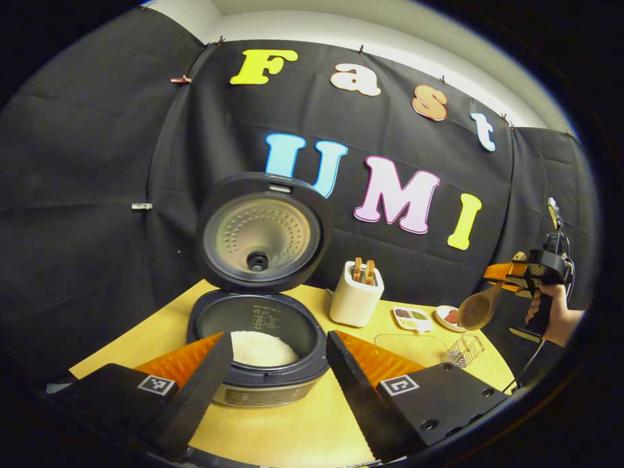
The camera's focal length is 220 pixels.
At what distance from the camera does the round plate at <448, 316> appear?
0.715 m, roughly.
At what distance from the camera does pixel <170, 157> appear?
0.758 m, roughly.
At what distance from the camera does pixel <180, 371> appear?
0.073 m, roughly.
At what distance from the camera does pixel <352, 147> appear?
0.857 m, roughly.
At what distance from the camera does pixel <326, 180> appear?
0.877 m, roughly.
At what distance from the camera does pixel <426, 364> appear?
0.428 m, roughly.
